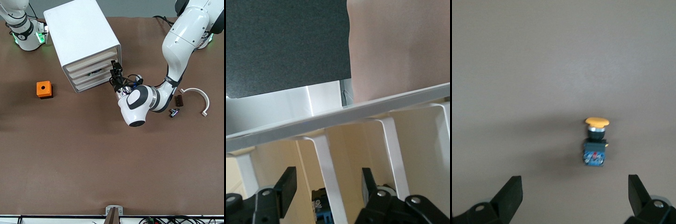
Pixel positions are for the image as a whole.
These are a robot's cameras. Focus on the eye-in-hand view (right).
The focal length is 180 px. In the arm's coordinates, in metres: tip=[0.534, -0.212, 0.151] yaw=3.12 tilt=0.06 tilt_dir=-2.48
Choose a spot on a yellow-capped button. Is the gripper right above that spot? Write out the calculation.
Yellow-capped button: at (595, 140)
Going straight down, the gripper lands at: (575, 139)
Error right in the picture ≈ 0.033 m
Error up in the picture ≈ 0.004 m
Picture right, in the arm's axes = (cos(yaw), sin(yaw)) = (cos(3.12), sin(3.12)) = (-1.000, 0.022)
Picture up, in the arm's axes = (-sin(yaw), cos(yaw)) = (-0.022, -1.000)
Move = error right × picture right + error up × picture up = 0.033 × (-1.000, 0.022) + 0.004 × (-0.022, -1.000) = (-0.033, -0.003) m
Target = tip + move = (0.534, -0.212) + (-0.033, -0.003) = (0.501, -0.215) m
Distance to move = √((-0.033)² + (-0.003)²) = 0.033 m
Lined up (within 0.02 m)? 0.033 ≥ 0.02, so no
